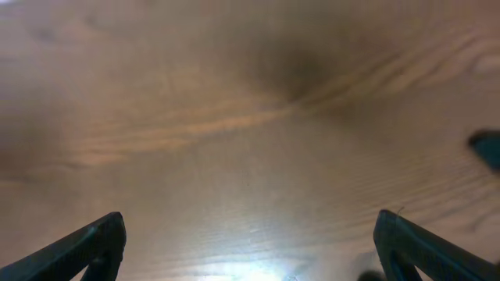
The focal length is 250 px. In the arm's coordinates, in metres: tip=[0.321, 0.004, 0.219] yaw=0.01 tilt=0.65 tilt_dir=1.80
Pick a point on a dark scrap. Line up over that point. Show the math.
Dark scrap: at (487, 148)
Spot straight below the gripper: (278, 204)
Error right in the picture ≈ 0.239 m
Error up in the picture ≈ 0.066 m
Picture right, in the arm's axes = (cos(yaw), sin(yaw)) = (cos(0.01), sin(0.01)) = (1.000, 0.010)
Picture up, in the arm's axes = (-sin(yaw), cos(yaw)) = (-0.010, 1.000)
Move = error right × picture right + error up × picture up = 0.239 × (1.000, 0.010) + 0.066 × (-0.010, 1.000) = (0.238, 0.068) m
Target = tip + move = (0.321, 0.004) + (0.238, 0.068) = (0.559, 0.072) m
Distance to move = √(0.238² + 0.068²) = 0.248 m
Already lined up (within 0.02 m)? 0.248 ≥ 0.02, so no
